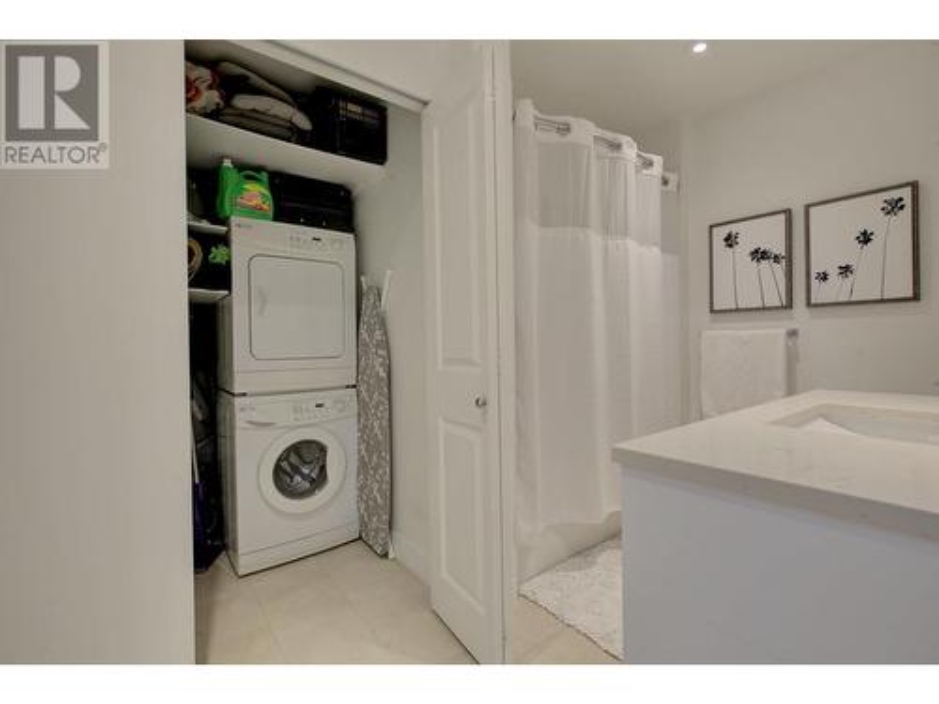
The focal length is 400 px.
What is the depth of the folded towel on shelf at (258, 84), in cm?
165.9
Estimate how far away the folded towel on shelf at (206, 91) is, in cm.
153.6
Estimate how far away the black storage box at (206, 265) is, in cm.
178.5
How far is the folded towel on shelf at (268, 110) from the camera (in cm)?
168.7
